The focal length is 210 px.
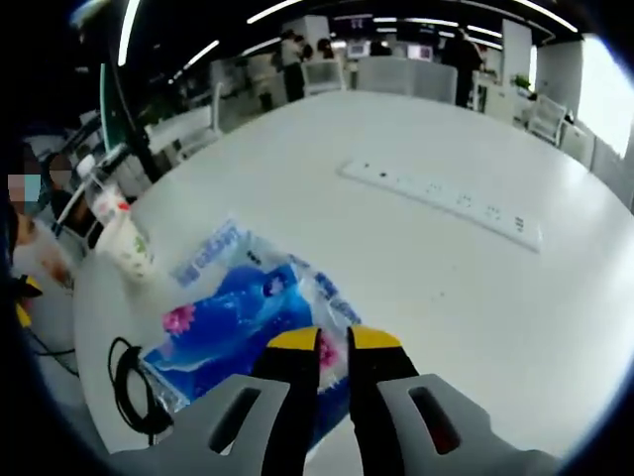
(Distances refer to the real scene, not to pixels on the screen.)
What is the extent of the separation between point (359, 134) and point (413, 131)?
11.7cm

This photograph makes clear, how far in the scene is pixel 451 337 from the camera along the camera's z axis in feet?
0.406

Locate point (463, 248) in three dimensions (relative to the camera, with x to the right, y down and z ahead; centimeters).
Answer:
(13.4, 1.5, 17.5)

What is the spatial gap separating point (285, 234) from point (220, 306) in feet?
0.338

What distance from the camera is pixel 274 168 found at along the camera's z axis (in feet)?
1.064

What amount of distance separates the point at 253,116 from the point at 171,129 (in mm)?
2515

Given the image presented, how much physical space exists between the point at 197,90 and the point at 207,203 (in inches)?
177.88

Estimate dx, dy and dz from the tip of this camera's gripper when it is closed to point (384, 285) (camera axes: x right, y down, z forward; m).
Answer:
(0.037, -0.012, 0.037)

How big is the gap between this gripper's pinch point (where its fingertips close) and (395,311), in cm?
4.7

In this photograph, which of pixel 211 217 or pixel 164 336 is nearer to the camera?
pixel 164 336

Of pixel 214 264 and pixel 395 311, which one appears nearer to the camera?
pixel 395 311

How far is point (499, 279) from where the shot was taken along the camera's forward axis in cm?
14.4

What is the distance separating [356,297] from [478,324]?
0.108 metres

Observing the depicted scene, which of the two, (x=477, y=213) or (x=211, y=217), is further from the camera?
(x=211, y=217)

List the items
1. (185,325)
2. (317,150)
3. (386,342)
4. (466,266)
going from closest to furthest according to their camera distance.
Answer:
(386,342) → (185,325) → (466,266) → (317,150)

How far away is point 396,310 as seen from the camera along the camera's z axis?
0.148m

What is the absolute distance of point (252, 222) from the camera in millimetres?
240

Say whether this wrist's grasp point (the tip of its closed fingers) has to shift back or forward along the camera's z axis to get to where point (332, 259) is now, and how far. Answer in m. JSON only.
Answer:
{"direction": "forward", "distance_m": 0.063}

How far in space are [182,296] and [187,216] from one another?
15.0cm

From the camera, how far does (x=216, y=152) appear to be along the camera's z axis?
446 millimetres

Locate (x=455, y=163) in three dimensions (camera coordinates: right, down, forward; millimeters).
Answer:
(205, -111, 277)

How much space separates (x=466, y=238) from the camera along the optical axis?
182 millimetres

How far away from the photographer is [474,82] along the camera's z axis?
4.933ft

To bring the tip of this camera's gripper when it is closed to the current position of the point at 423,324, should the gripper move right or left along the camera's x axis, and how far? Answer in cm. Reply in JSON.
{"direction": "right", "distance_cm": 6.2}

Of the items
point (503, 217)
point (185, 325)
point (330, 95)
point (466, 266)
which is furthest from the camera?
point (330, 95)

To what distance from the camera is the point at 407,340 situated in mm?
131

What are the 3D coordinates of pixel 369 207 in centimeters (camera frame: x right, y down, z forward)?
(4.7, -2.8, 23.0)
